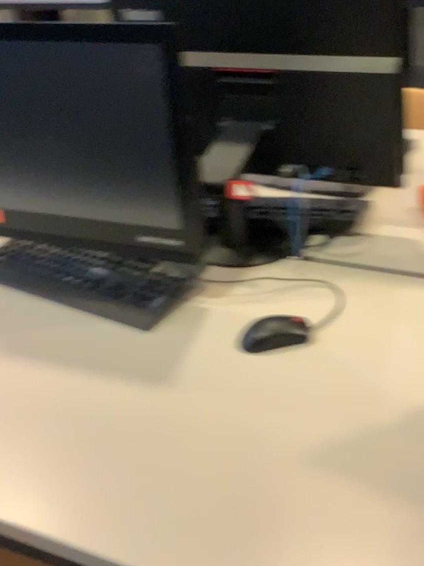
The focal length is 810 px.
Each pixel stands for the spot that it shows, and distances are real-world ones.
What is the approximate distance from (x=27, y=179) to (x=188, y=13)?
0.42 meters

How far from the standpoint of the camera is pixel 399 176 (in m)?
1.69

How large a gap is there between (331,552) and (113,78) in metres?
0.78

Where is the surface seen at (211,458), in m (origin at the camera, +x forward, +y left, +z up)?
(1.03, 0.00, -0.22)

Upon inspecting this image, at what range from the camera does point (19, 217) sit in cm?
156

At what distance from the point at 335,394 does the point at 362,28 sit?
2.08 ft

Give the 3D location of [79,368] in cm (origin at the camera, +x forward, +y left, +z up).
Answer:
(125, 20, -13)

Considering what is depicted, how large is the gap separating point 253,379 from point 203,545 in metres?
0.30

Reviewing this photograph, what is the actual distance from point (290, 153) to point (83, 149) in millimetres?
385

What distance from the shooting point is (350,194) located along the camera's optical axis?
1.62m

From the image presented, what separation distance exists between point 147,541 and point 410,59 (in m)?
0.88

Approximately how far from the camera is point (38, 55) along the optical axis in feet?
4.38

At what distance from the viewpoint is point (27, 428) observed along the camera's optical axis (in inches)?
44.9

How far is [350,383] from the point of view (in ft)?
3.70

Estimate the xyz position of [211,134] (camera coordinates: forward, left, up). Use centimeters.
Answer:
(149, 0, 28)

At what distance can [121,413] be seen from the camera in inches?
44.9

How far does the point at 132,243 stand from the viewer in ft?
4.90

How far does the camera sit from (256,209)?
1460mm
